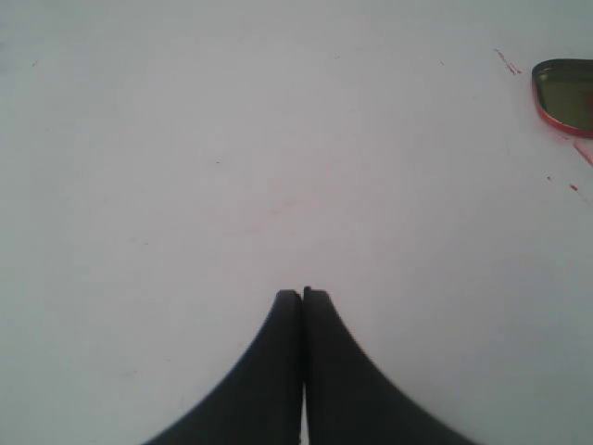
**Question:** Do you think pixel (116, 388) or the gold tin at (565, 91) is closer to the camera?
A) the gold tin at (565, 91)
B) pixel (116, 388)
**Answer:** B

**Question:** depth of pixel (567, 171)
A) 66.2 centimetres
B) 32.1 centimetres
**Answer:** B

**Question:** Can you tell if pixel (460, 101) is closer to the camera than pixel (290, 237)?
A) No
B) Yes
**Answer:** A

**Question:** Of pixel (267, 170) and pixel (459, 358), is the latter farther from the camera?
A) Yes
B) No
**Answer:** B

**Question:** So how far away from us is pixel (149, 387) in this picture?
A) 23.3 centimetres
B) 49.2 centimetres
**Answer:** A

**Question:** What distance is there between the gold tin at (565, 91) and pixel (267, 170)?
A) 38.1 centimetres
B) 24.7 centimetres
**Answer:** B

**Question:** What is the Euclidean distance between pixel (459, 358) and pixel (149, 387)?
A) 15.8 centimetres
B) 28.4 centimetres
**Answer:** A

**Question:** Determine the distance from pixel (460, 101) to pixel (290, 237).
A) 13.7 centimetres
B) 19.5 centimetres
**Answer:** B

